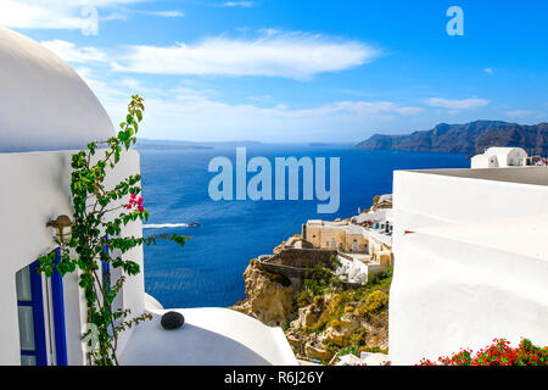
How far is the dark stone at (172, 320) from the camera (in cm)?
587.1
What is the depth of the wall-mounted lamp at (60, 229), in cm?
320.3
